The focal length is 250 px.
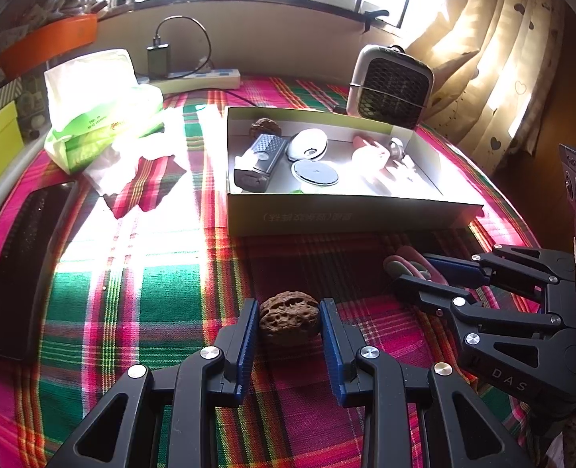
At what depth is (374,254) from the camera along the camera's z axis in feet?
0.55

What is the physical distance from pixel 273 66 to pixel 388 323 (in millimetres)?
608

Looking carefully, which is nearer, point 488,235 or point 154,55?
point 488,235

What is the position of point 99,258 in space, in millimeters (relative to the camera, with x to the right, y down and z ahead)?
(-126, 15, 128)

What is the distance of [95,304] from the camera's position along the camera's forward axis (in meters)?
0.11

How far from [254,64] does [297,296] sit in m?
0.59

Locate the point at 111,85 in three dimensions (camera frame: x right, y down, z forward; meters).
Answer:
(-0.198, -0.171, 0.185)

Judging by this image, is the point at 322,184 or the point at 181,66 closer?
the point at 322,184

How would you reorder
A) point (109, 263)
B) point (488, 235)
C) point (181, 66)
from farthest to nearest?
1. point (181, 66)
2. point (488, 235)
3. point (109, 263)

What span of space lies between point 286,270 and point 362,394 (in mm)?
94

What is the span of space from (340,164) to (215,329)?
195 mm

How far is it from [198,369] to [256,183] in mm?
134

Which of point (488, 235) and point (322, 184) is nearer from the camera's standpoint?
point (322, 184)

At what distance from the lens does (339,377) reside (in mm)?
69

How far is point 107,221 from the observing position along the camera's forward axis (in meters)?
0.15

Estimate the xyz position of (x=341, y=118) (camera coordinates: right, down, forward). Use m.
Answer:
(0.061, -0.132, 0.254)

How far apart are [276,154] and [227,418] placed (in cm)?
18.2

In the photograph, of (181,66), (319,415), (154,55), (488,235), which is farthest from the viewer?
(181,66)

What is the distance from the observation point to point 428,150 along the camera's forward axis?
25.9cm

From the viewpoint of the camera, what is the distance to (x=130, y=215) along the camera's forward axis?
0.16 metres

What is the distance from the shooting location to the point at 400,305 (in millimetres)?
143

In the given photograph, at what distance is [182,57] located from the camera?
0.43 meters

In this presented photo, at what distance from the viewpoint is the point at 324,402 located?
0.326 ft
